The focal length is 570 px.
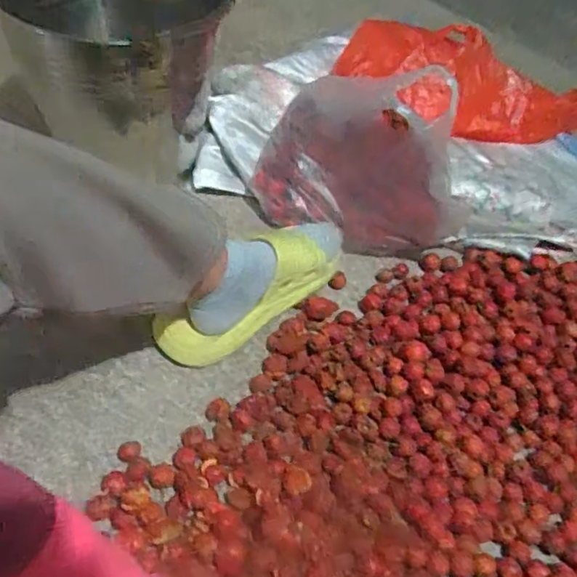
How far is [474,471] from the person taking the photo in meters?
0.569

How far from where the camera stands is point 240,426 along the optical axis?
1.908 ft

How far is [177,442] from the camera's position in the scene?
0.571 metres

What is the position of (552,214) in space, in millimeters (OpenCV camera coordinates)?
(387, -109, 835)

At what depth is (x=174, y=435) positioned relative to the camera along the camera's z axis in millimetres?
577

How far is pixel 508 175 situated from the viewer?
33.55 inches

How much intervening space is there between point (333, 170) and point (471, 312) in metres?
0.243

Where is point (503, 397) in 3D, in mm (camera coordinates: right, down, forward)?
(236, 120, 624)

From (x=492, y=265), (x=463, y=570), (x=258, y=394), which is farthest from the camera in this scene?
(x=492, y=265)

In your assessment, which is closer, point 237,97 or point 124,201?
point 124,201

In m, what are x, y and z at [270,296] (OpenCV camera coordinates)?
(-0.020, 0.009, 0.647)

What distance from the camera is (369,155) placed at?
2.236 ft

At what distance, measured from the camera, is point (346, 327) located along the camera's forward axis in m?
0.671

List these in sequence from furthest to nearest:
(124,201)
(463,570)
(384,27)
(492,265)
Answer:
(384,27)
(492,265)
(463,570)
(124,201)

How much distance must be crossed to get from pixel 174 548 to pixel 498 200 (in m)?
0.637

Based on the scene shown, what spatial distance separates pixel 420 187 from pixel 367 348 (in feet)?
0.671

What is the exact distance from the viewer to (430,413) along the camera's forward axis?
1.979 feet

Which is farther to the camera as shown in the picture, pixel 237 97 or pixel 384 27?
pixel 384 27

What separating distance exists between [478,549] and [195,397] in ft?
1.028

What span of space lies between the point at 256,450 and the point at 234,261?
196 millimetres

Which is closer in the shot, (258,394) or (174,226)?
(174,226)

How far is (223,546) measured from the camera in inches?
18.99

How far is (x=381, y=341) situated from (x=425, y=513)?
0.194 meters
